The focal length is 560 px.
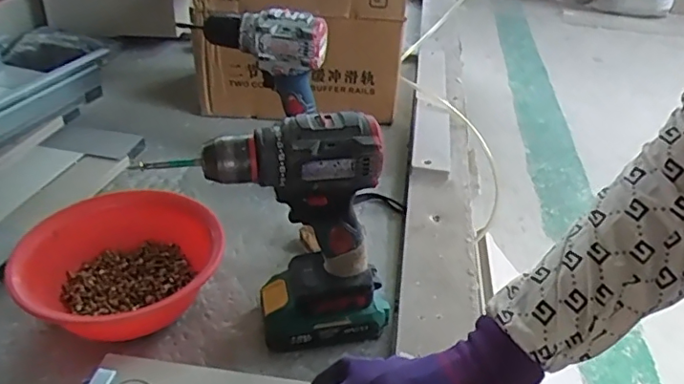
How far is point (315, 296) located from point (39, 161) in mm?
434

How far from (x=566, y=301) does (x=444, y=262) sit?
26.2 cm

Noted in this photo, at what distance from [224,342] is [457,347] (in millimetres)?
246

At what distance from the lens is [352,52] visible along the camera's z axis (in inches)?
31.17

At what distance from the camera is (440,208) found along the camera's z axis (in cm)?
70.9

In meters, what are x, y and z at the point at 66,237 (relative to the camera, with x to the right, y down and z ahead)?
(-0.282, 0.046, 0.568)

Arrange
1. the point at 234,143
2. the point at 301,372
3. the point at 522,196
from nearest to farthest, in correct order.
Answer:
the point at 234,143 → the point at 301,372 → the point at 522,196

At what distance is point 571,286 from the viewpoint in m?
0.368

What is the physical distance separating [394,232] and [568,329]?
1.131 ft

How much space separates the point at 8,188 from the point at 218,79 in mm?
304

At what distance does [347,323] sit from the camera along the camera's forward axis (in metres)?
0.527

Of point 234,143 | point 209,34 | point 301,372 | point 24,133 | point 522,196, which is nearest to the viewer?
point 234,143

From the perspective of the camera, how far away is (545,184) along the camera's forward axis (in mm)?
1999

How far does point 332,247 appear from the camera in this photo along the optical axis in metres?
0.504

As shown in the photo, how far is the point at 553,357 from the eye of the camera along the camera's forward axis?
0.372 meters

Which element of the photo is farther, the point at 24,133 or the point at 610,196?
the point at 24,133

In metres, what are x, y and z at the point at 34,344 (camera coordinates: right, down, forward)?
(-0.288, 0.143, 0.521)

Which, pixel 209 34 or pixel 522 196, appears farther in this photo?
pixel 522 196

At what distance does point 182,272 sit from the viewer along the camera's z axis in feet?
1.904

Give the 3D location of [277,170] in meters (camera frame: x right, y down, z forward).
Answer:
(-0.050, -0.017, 0.431)

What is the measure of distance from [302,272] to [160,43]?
23.38 inches

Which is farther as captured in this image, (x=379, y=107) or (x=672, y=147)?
(x=379, y=107)

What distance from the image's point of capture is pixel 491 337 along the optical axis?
38.9cm
